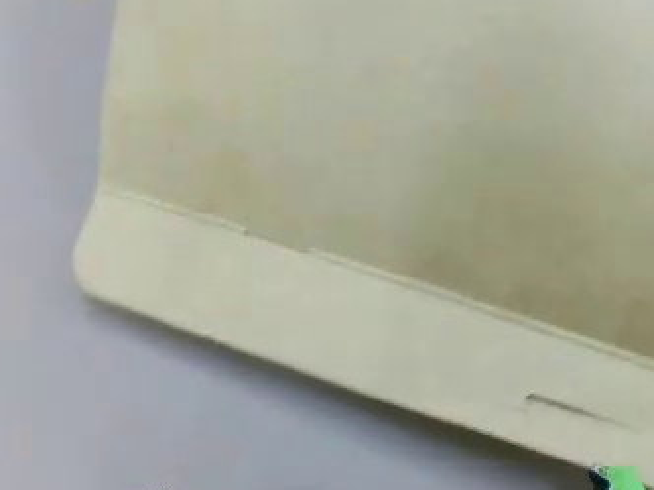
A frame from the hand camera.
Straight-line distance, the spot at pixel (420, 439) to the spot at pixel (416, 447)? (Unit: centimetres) 0.2
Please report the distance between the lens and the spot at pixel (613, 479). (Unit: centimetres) 12.4
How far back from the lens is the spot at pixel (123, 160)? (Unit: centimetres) 17.1
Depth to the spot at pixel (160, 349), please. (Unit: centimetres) 16.9
